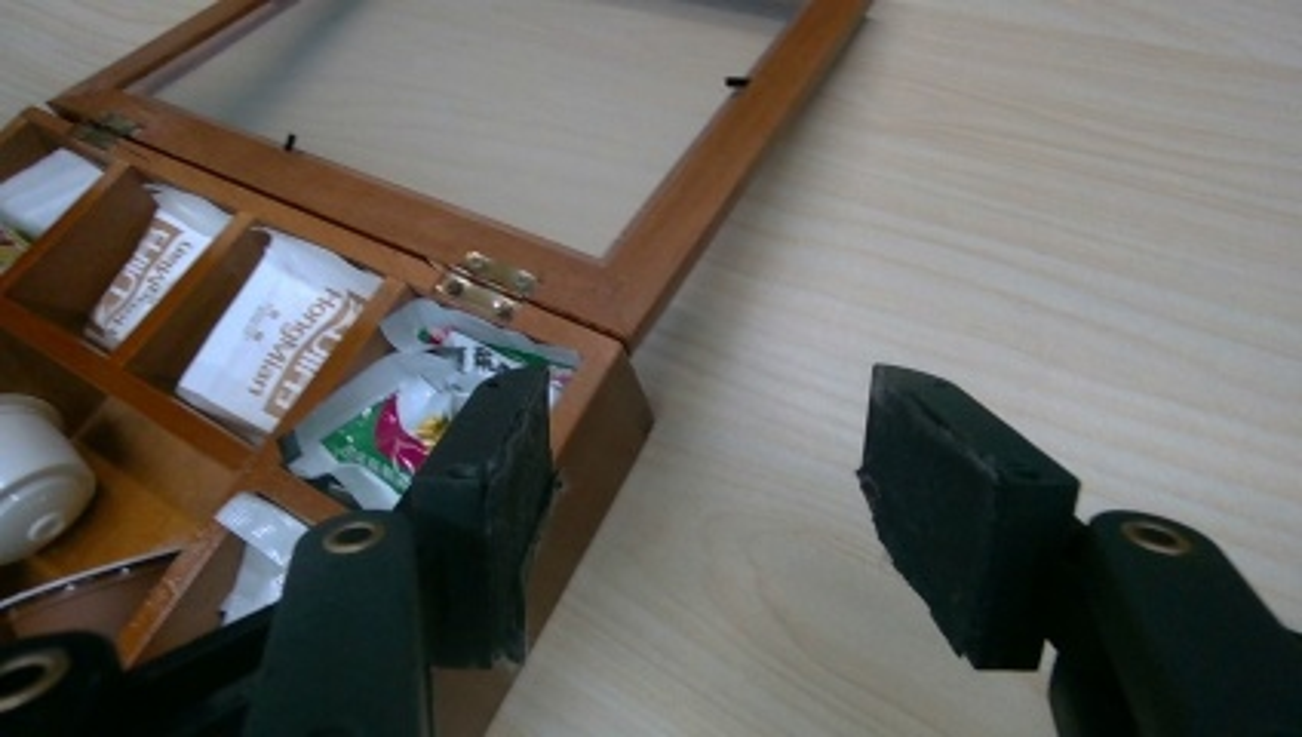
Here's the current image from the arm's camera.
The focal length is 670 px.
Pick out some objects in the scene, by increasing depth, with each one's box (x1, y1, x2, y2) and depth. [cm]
white paper packet: [215, 491, 307, 623], 15.0 cm
white paper packet: [178, 230, 381, 436], 19.6 cm
white paper packet: [86, 187, 230, 350], 22.6 cm
white paper packet: [0, 150, 101, 240], 23.1 cm
wooden box: [0, 0, 866, 663], 25.7 cm

